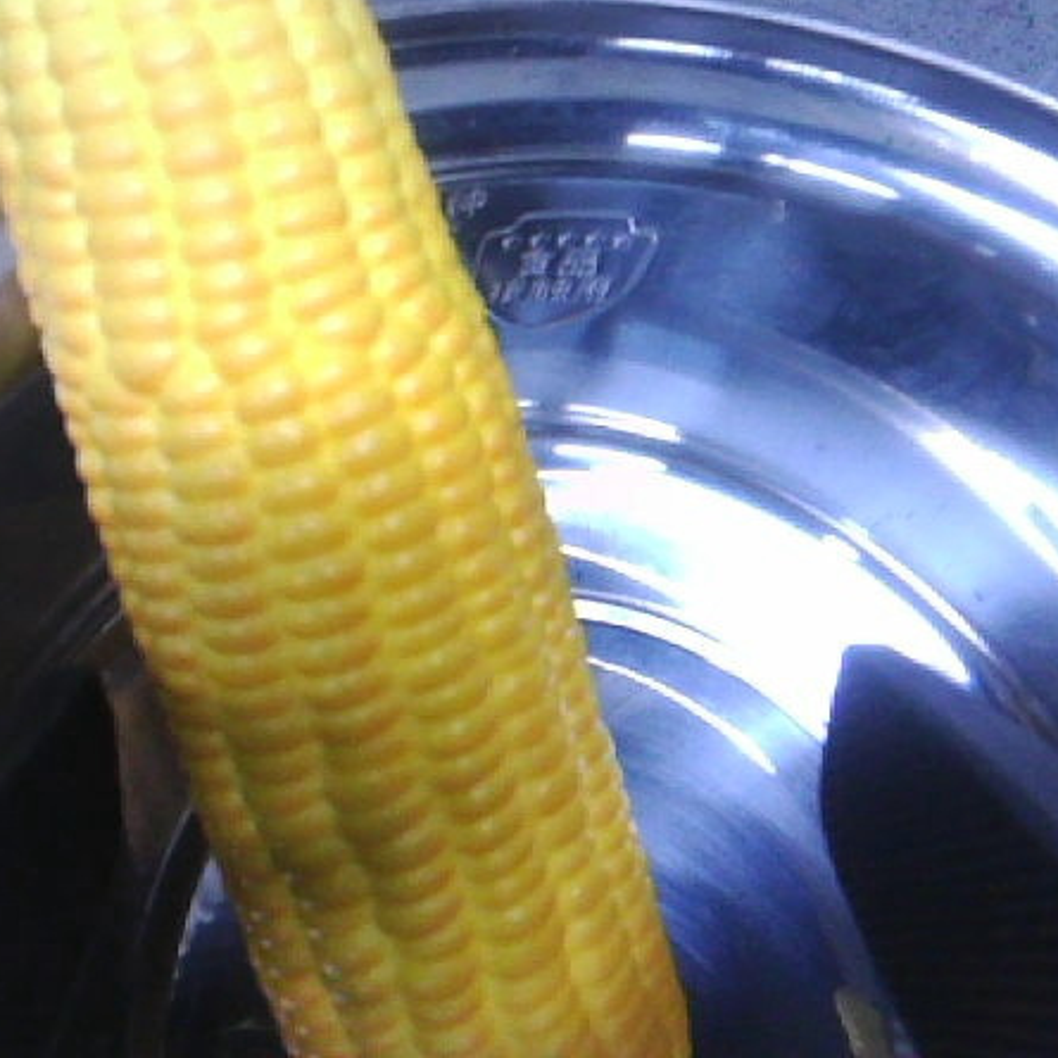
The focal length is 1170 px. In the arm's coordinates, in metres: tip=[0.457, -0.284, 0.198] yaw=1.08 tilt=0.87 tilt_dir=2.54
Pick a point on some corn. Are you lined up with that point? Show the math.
Corn: pixel (286, 398)
Going straight down, the gripper lands at: (469, 728)
Gap right in the picture ≈ -0.021 m
Gap up in the picture ≈ 0.022 m
Picture right, in the arm's axes = (cos(yaw), sin(yaw)) = (cos(1.08), sin(1.08)) = (0.471, 0.882)
Picture up, in the arm's axes = (-sin(yaw), cos(yaw)) = (-0.882, 0.471)
Move = gap right × picture right + gap up × picture up = -0.021 × (0.471, 0.882) + 0.022 × (-0.882, 0.471) = (-0.029, -0.008) m
Target = tip + move = (0.457, -0.284) + (-0.029, -0.008) = (0.428, -0.292) m
Distance to move = √((-0.029)² + (-0.008)²) = 0.030 m
Lined up (within 0.02 m)? 0.030 ≥ 0.02, so no
